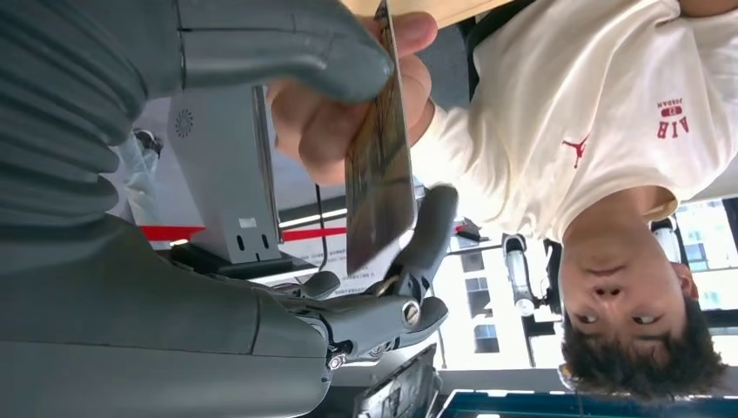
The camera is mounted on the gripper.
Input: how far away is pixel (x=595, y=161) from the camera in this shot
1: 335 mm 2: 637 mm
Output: 2
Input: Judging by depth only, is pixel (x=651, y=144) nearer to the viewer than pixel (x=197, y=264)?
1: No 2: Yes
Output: 2
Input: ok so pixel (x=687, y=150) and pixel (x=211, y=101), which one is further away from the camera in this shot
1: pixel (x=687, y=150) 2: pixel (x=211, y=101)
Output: 2
